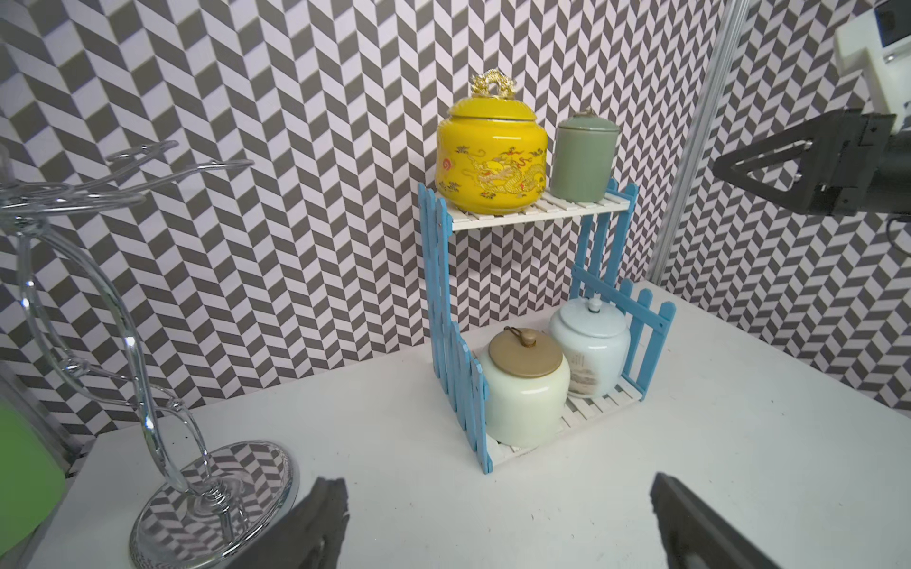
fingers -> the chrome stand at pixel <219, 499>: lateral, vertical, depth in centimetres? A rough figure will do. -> Left: 29 cm, down: 25 cm, forward: 16 cm.
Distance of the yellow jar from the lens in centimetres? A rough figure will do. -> About 32 cm.
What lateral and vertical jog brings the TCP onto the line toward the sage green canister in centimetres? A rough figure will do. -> Right: 13 cm, up: 9 cm.
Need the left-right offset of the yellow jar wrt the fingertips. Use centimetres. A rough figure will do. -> Right: 1 cm.
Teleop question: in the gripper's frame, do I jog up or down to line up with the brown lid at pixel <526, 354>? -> Down.
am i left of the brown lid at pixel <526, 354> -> Yes.
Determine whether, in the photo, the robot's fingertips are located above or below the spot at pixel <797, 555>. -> Above.
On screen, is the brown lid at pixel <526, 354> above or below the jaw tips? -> Above.
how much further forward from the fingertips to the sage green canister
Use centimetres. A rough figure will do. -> About 39 cm.
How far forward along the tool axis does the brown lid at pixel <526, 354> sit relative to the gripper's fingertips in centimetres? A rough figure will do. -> About 28 cm.
